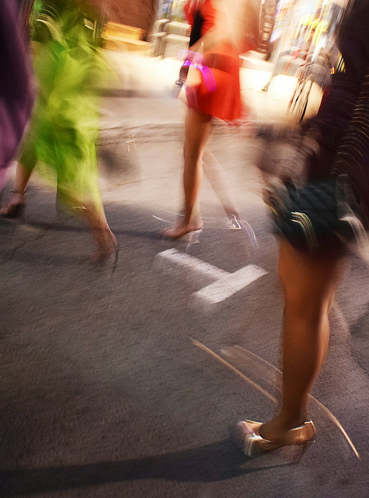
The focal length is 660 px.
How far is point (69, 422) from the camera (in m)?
1.891
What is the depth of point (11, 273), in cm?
242.6
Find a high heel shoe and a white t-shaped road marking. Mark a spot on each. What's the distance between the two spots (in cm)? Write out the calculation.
High heel shoe: at (266, 445), depth ~ 189.4 cm
White t-shaped road marking: at (211, 275), depth ~ 267.7 cm
Difference across the image ~ 47.2 cm
Depth difference = 267.7 - 189.4 = 78.3 cm
Distance = sqrt(difference across the image**2 + depth difference**2) = sqrt(47.2**2 + 78.3**2) = 91.4 cm
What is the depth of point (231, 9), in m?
2.216
